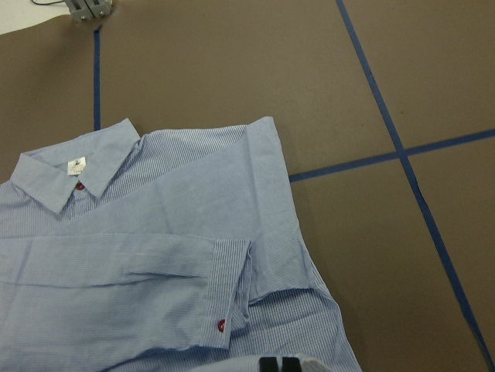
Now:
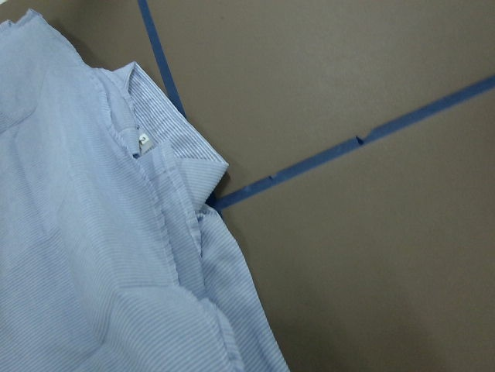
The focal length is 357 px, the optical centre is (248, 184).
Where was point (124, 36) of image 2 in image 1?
[78, 92]
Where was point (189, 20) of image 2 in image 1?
[123, 93]
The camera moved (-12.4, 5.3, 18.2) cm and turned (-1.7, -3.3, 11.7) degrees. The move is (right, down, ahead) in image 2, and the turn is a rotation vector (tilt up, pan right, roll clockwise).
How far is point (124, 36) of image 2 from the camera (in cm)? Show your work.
Same point in image 1: (78, 92)
Lens distortion: small
Without the rotation = (78, 92) rotated by (1.7, 3.3, -11.7) degrees = (86, 117)
Shift in y = 117 - 36 = 81 px
Pixels from centre = 117 - 184 = -67 px
Depth = (focal length * move down - pixels from centre * move ahead) / shift = (357 * 5.3 - (-67) * 18.2) / 81 = (1892.1 - (-1219.4)) / 81 = 3111.5 / 81 = 38.4 cm
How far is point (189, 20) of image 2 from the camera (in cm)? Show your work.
Same point in image 1: (123, 93)
Lens distortion: small
Without the rotation = (123, 93) rotated by (1.7, 3.3, -11.7) degrees = (128, 109)
Shift in y = 109 - 20 = 89 px
Pixels from centre = 109 - 184 = -75 px
Depth = (focal length * move down - pixels from centre * move ahead) / shift = (357 * 5.3 - (-75) * 18.2) / 89 = (1892.1 - (-1365)) / 89 = 3257.1 / 89 = 36.6 cm
